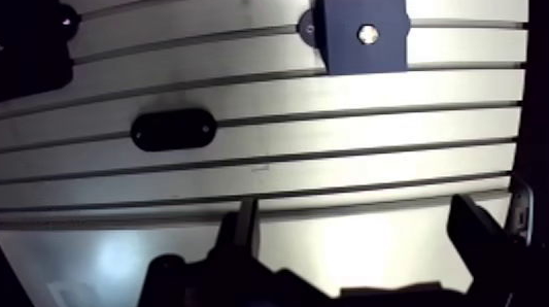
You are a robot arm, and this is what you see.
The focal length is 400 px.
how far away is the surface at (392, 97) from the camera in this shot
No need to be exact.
Its depth is about 43 centimeters.
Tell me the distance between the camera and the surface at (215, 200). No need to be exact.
I'd estimate 50 centimeters.
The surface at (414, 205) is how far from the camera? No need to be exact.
Its depth is about 48 centimeters.
